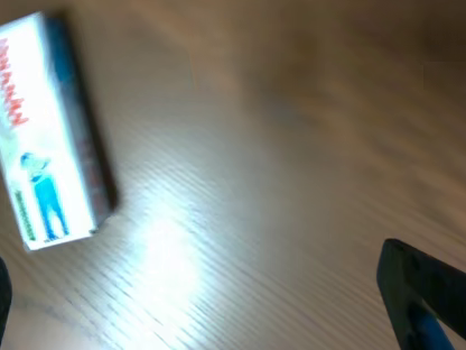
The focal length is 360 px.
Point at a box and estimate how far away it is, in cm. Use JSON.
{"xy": [17, 56], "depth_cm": 19.2}
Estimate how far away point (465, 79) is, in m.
0.165
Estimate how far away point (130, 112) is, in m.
0.210
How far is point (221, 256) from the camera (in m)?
0.207
